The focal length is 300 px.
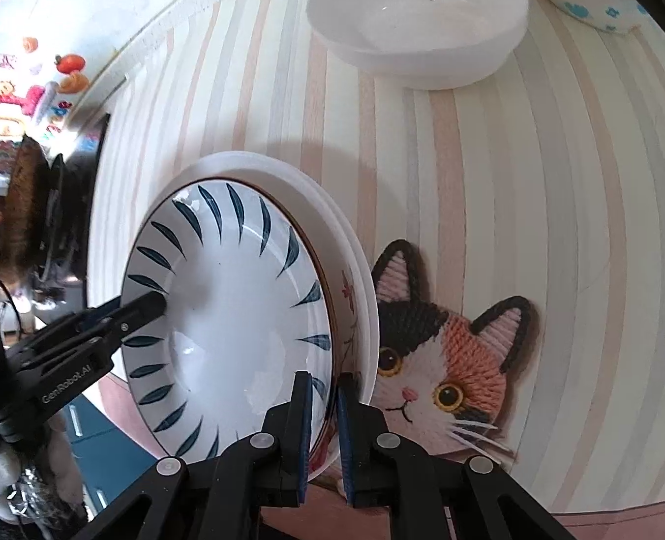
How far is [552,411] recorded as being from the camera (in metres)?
0.113

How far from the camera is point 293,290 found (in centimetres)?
13.1

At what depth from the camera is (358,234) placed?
0.533ft

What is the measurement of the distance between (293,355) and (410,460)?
0.266 feet

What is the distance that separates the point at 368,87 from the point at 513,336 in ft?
0.527

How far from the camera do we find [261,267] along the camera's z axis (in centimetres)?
13.8

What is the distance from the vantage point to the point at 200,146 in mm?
222

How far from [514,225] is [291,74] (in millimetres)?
175

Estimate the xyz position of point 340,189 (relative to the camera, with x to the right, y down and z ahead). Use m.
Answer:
(0.004, -0.045, 0.168)

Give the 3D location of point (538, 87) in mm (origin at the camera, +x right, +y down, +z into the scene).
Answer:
(115, -106, 118)

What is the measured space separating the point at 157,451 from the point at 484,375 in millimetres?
332

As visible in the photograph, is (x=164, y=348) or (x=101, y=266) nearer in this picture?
(x=164, y=348)

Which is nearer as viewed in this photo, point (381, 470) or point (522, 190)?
point (381, 470)

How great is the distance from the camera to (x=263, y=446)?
6.8 cm

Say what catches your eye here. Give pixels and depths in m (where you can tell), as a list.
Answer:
- cat-shaped mat (446,358): 0.140 m
- wide white bowl (421,24)
- red flower sprig (347,288): 0.119 m

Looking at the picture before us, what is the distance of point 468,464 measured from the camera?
6.0 cm

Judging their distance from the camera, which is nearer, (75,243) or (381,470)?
(381,470)

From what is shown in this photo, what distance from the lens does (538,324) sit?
12.1 centimetres
